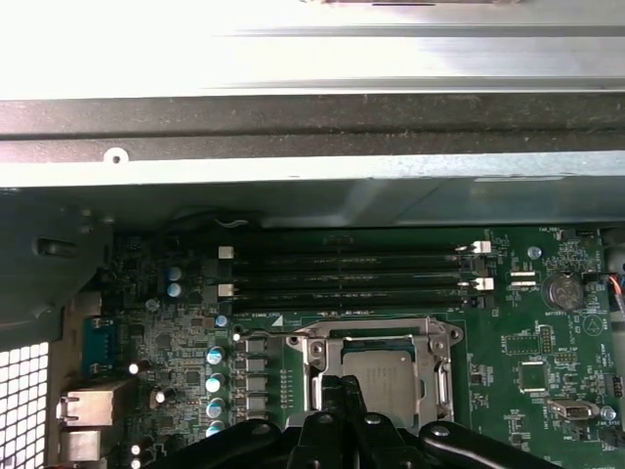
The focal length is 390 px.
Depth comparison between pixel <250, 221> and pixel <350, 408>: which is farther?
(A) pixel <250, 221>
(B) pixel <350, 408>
A
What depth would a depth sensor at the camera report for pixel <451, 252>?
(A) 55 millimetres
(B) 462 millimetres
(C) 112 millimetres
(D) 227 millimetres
D
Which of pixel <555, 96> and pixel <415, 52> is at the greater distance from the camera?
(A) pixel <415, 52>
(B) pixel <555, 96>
A
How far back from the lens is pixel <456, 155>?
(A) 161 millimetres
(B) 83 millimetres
B
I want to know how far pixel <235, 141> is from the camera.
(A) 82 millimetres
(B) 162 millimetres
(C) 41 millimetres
A
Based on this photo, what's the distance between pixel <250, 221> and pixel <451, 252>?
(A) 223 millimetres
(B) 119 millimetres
B
